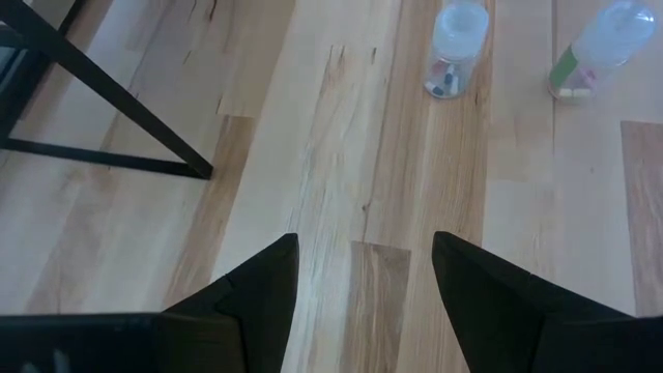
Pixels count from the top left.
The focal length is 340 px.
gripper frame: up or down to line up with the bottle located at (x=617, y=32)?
up

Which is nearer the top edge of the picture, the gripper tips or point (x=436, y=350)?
the gripper tips

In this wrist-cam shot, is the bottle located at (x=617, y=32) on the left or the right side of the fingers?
right

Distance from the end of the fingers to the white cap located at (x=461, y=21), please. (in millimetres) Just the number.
173

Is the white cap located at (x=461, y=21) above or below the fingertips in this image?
above

